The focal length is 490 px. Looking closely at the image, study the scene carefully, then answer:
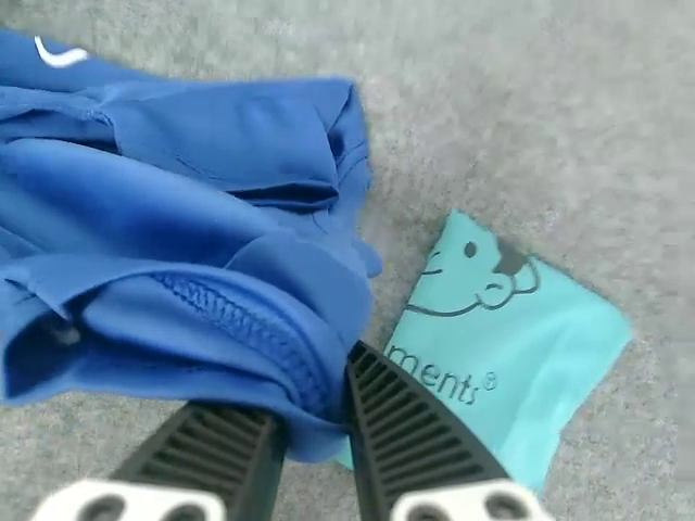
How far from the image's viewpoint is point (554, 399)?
311 mm

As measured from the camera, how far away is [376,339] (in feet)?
1.012

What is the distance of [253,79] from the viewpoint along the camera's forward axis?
29.5 cm

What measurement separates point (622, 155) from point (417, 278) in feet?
0.626

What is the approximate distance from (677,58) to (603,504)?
34.8 centimetres

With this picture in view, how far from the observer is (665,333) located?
37.0 cm

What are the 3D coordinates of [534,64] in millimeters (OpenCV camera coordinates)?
(126, -141, 353)

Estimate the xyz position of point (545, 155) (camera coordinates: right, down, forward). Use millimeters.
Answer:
(134, -75, 351)

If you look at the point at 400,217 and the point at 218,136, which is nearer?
the point at 218,136

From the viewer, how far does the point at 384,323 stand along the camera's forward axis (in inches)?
12.23

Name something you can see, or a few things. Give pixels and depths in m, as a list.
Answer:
- teal shirt (510, 338): 0.309 m

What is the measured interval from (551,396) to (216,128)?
255mm

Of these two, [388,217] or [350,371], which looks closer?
[350,371]

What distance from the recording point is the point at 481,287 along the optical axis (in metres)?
0.307

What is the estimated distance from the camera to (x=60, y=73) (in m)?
0.244

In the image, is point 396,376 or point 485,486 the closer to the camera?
point 485,486

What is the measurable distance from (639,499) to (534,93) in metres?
0.306

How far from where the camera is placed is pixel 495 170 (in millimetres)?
339
